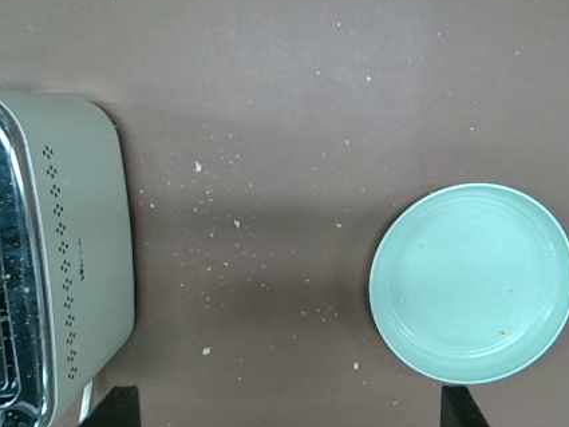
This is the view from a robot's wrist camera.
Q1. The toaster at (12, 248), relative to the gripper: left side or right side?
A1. left

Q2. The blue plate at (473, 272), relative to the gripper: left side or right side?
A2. right

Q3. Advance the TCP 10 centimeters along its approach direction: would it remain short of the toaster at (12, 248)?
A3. Yes.

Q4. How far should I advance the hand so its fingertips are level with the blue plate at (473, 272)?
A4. Looks like 0.34 meters.

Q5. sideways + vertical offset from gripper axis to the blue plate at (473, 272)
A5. Move the gripper 0.16 meters to the right and 0.04 meters down.

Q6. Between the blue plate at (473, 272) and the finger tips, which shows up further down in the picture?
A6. The finger tips are further down in the picture.

